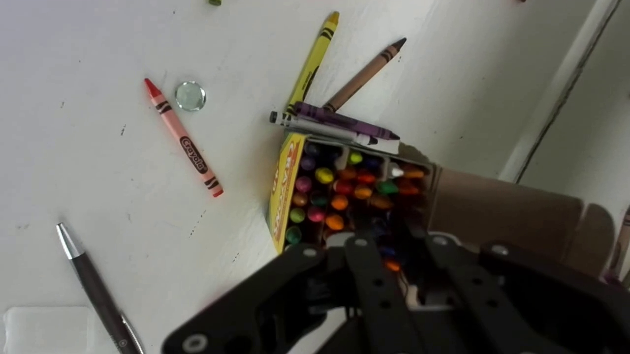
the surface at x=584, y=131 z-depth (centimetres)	33.6
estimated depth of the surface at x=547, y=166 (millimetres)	334
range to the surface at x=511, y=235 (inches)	5.6
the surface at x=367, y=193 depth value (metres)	0.177
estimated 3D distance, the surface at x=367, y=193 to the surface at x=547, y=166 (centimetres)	24.5
